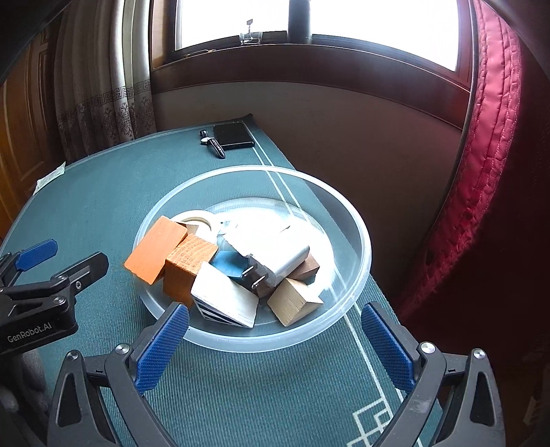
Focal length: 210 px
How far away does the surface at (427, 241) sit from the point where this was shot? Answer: approx. 42.9 cm
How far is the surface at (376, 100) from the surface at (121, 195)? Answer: approx. 57.9 cm
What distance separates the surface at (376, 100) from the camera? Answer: approx. 38.5 cm
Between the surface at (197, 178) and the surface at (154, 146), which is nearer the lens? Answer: the surface at (197, 178)
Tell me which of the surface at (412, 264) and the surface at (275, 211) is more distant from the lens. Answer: the surface at (412, 264)
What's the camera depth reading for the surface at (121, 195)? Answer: approx. 28.4 cm
